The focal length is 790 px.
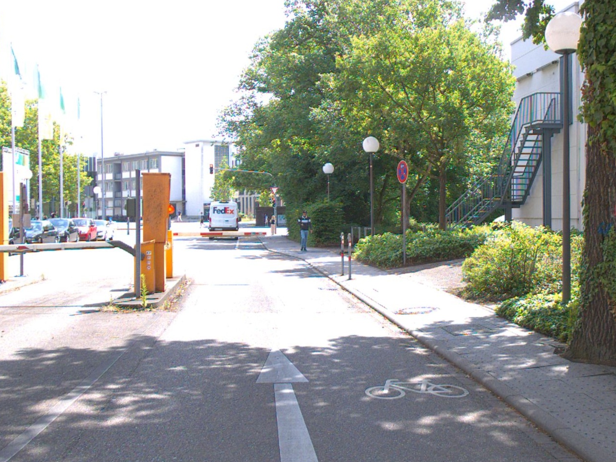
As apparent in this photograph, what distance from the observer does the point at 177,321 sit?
1116 cm

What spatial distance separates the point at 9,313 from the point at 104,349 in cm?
396

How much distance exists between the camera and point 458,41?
24026 millimetres

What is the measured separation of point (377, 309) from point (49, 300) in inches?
230

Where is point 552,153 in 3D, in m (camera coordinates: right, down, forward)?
(8.60, -2.61, 27.37)

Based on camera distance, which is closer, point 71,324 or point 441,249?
point 71,324

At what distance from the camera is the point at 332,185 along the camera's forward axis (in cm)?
4439

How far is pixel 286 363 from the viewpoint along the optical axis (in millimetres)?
8116

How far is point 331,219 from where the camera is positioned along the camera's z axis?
38.2m

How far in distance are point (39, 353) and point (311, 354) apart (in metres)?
2.89

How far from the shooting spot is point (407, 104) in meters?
27.3

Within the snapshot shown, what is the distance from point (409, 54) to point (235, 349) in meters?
19.4

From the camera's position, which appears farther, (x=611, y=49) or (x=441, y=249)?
(x=441, y=249)

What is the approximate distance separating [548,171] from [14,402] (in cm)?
2248

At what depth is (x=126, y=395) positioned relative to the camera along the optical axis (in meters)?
6.74

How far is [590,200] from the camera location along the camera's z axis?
7.58 m

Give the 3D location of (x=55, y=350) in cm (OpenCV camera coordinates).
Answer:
(-276, 125, 885)

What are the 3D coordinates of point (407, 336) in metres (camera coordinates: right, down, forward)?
(1.28, 1.28, 10.08)

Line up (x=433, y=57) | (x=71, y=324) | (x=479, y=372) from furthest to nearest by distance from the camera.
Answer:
(x=433, y=57)
(x=71, y=324)
(x=479, y=372)

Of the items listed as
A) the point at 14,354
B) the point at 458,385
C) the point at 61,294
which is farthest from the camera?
the point at 61,294

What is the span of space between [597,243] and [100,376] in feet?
15.9

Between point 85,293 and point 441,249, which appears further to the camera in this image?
point 441,249

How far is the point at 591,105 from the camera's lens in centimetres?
756
